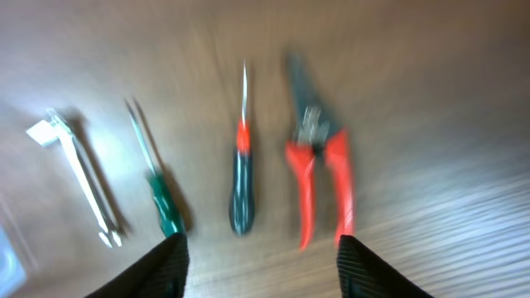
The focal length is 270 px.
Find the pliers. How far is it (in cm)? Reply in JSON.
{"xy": [319, 137], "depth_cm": 22.1}
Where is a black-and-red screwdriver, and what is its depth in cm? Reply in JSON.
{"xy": [242, 211], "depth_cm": 22.8}
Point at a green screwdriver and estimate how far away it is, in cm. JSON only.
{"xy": [171, 223], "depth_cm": 23.8}
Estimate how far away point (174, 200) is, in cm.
25.3
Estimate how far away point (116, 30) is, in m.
0.232
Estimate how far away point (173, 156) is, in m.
0.246
